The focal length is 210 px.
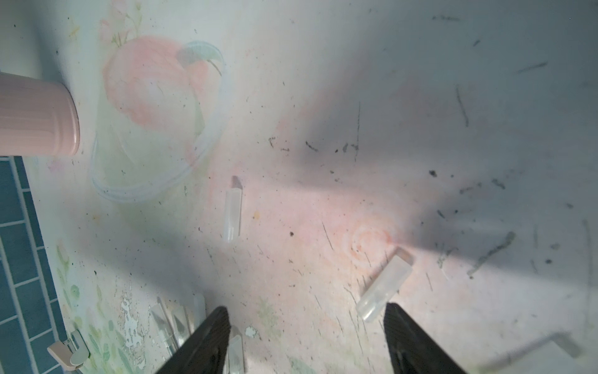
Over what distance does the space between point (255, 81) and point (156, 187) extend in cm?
15.7

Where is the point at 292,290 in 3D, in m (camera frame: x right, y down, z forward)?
(-0.007, 0.070, 0.163)

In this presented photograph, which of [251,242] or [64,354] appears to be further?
[64,354]

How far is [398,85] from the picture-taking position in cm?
10.9

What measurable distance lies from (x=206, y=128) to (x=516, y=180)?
0.652 ft

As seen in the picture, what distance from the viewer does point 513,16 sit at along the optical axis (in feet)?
0.287

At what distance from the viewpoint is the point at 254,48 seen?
0.143 m

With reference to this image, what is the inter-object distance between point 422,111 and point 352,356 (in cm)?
15.5

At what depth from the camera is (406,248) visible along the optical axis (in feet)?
0.397

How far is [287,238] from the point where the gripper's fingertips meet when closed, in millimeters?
66

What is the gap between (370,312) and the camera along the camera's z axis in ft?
0.450

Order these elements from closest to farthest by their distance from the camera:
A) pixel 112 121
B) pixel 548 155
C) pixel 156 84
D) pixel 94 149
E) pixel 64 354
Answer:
pixel 548 155, pixel 156 84, pixel 112 121, pixel 94 149, pixel 64 354

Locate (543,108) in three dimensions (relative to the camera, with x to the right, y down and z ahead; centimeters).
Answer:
(10.2, -3.3, 8.8)

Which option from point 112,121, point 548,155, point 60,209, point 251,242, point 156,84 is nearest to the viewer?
point 548,155

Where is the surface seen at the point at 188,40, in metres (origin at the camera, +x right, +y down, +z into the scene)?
(-0.090, -0.114, 0.168)

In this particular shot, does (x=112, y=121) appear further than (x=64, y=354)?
No

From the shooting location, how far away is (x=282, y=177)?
0.150 meters

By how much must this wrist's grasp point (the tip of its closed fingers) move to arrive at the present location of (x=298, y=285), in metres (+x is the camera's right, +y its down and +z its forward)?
(-0.003, 0.014, 0.065)

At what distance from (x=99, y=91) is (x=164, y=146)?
4.82 inches

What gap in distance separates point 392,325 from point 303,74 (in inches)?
5.20

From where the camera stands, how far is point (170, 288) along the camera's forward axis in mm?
243

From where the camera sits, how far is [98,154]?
0.265 metres

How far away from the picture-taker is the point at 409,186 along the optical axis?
115 mm

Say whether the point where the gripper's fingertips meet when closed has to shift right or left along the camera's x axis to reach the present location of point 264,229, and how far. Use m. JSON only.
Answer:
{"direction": "left", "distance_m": 0.029}

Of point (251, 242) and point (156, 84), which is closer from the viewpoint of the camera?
point (251, 242)

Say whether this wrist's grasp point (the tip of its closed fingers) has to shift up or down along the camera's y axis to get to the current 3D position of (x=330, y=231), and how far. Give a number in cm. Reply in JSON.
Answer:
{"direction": "up", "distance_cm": 2.7}

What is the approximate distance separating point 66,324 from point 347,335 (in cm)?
66.0
